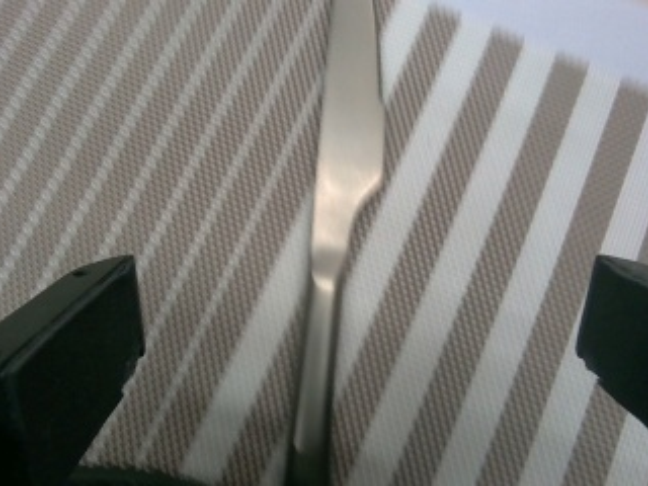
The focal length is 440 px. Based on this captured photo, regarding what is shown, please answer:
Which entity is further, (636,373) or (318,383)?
(318,383)

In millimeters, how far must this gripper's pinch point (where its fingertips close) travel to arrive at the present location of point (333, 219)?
28

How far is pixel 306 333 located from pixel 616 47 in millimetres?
142

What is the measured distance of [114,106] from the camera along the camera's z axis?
14.2cm

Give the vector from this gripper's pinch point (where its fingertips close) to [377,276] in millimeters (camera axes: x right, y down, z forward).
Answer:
(9, 4, 23)

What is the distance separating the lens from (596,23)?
15.2cm

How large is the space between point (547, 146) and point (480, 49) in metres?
0.040

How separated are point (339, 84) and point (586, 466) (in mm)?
139

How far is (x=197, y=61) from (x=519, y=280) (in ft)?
0.411

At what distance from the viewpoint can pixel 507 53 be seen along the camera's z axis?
0.487 feet

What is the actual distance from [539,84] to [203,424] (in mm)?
152

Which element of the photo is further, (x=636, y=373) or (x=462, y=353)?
(x=462, y=353)

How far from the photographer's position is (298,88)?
144 millimetres

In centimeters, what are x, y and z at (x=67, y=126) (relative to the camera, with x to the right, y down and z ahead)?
(-8.3, -3.8, 14.0)

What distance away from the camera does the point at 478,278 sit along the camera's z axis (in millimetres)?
137

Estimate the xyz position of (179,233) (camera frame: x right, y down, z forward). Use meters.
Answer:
(-0.045, -0.003, 0.136)

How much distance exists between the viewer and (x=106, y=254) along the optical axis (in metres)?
0.135

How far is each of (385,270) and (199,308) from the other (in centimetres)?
5.8

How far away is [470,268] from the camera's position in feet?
0.449

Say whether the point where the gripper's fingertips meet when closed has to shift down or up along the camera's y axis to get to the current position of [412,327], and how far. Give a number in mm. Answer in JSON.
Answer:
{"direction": "down", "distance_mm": 19}

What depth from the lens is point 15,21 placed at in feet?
0.478

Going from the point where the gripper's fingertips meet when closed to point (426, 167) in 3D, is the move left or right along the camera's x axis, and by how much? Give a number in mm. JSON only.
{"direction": "right", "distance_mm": 26}

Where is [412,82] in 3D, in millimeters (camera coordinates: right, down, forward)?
(29, -53, 146)

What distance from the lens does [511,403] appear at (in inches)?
5.17
